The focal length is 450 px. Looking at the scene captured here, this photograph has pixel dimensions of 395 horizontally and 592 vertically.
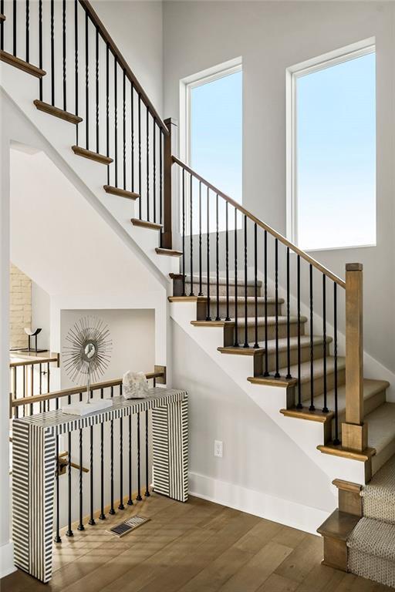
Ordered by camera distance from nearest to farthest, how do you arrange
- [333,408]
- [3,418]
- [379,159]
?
[3,418] < [333,408] < [379,159]

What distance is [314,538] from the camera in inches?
114

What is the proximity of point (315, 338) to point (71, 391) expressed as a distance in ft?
7.19

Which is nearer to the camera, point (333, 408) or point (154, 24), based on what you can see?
point (333, 408)

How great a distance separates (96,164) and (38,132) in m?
0.45

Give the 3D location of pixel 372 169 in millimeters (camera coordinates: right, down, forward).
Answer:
(1598, -1160, 4152)

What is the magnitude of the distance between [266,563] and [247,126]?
13.6 feet

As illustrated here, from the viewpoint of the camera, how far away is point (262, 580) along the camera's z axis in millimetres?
2455

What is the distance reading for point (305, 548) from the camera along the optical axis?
2775 millimetres

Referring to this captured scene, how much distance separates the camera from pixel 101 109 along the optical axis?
5109 millimetres

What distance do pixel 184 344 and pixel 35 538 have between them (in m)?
1.69

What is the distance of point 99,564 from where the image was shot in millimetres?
2609

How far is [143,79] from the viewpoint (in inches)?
220

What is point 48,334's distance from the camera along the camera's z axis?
21.3 ft

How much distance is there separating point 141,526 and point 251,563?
2.64 ft

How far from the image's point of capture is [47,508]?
2.46 m

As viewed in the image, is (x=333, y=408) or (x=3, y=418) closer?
(x=3, y=418)

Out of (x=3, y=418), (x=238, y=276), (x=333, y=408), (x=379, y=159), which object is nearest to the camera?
(x=3, y=418)

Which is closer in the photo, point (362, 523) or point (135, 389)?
point (362, 523)

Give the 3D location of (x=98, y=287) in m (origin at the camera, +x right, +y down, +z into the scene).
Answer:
(-0.91, -0.07, 4.17)

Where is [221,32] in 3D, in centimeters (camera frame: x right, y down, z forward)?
(27, -302, 520)

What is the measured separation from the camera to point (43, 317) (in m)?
6.55

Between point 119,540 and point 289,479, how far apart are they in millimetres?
1188
